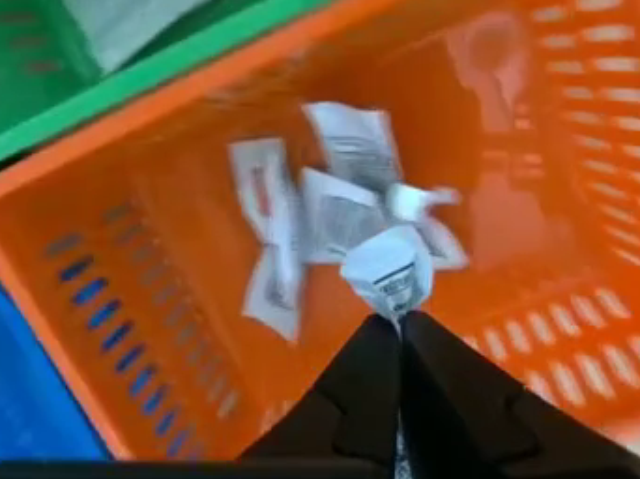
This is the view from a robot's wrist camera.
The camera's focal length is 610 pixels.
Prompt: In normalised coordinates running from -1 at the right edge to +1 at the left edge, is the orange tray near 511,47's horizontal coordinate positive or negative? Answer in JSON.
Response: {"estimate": "negative"}

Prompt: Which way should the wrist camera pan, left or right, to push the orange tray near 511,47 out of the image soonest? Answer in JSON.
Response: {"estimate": "left"}

